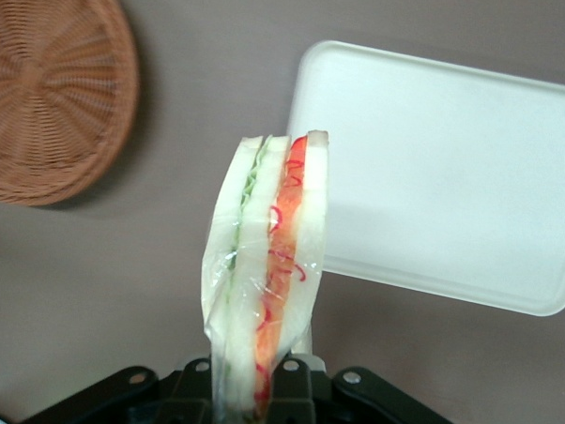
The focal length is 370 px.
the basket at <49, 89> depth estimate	0.441 m
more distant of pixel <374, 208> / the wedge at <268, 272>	pixel <374, 208>
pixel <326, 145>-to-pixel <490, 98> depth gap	0.238 m
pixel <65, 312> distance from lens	0.503 m
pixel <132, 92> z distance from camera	0.393 m
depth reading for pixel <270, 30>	0.424 m
